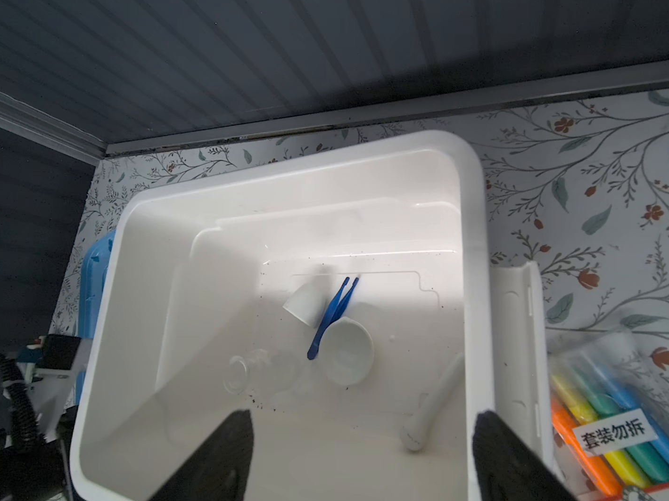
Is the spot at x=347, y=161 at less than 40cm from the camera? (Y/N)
Y

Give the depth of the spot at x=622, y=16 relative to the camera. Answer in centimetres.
approx. 25.5cm

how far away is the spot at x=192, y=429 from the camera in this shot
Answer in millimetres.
approx. 343mm

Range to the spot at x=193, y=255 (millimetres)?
approx. 370mm

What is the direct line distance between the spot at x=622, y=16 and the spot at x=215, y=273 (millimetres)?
approx. 469mm

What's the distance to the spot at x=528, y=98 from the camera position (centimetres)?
approx. 32.9cm

